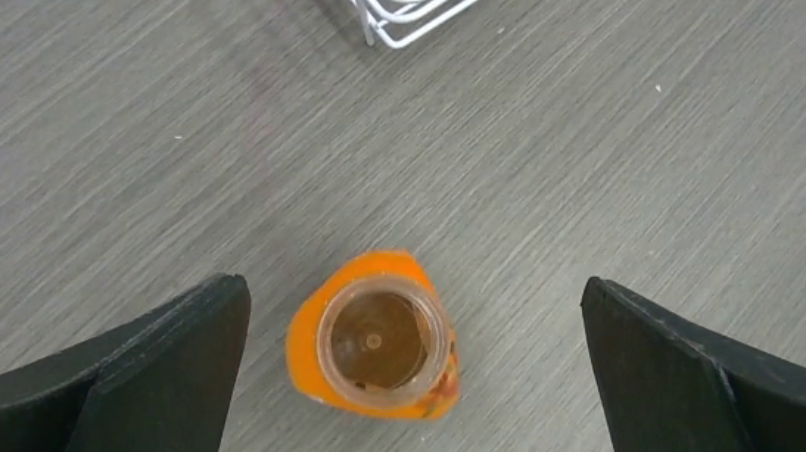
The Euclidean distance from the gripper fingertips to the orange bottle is 1.3 inches.
